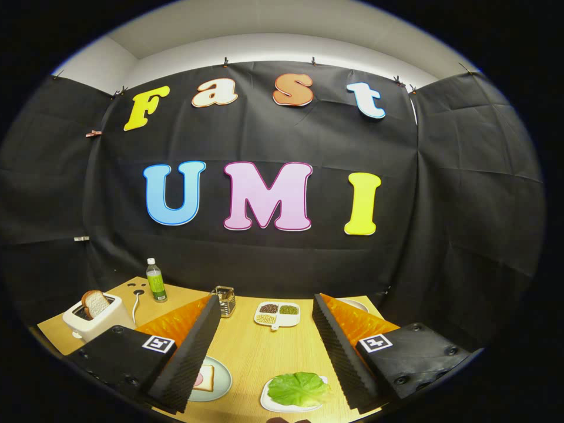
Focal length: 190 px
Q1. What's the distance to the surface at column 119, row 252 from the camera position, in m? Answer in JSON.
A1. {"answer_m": 0.762}

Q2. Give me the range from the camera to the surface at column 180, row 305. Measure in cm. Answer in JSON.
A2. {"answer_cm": 58.4}

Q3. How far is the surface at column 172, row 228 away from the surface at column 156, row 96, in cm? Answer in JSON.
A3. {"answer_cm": 87.9}

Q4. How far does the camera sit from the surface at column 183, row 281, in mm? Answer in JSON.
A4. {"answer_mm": 771}

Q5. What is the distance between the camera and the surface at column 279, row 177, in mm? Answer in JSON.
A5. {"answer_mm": 762}

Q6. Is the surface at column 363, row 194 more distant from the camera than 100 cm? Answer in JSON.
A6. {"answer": false}

